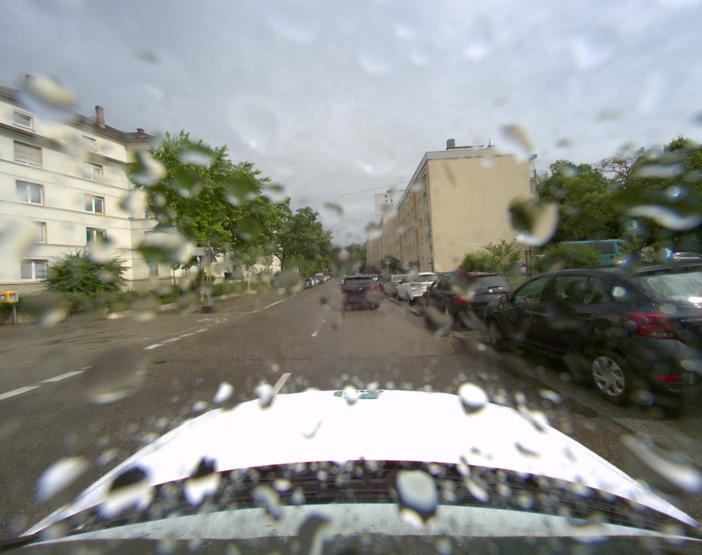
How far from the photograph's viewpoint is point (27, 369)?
6069mm

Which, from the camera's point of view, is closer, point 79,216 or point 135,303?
point 135,303

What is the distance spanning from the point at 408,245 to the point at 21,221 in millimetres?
48078

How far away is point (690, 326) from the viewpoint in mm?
2889

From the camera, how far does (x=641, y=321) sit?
9.94 feet

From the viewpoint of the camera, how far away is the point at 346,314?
41.4 ft

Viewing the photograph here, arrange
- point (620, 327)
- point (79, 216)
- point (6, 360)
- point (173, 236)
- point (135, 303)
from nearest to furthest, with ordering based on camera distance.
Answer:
point (620, 327) → point (6, 360) → point (135, 303) → point (173, 236) → point (79, 216)

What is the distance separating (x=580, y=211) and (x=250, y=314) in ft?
42.7

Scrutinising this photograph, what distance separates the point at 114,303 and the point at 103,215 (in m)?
21.1

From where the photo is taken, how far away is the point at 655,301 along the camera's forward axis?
121 inches

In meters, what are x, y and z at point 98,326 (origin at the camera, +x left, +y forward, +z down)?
(10.93, 13.41, 2.09)

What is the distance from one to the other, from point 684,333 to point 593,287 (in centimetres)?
93

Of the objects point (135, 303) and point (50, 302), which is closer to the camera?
point (50, 302)

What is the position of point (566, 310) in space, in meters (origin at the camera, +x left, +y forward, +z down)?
(-2.86, 4.04, 0.44)

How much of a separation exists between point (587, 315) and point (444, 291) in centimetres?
464

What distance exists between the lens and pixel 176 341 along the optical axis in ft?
25.5

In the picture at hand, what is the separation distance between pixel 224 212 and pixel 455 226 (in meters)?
27.6

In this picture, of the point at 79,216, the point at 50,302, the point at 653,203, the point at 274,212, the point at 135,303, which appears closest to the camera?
the point at 653,203

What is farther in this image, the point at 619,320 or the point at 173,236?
the point at 173,236

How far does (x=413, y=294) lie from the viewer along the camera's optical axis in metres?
14.1

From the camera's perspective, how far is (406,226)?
2256 inches

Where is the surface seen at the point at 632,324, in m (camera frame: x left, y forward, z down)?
(-2.84, 3.08, 0.47)

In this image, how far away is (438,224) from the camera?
123 feet
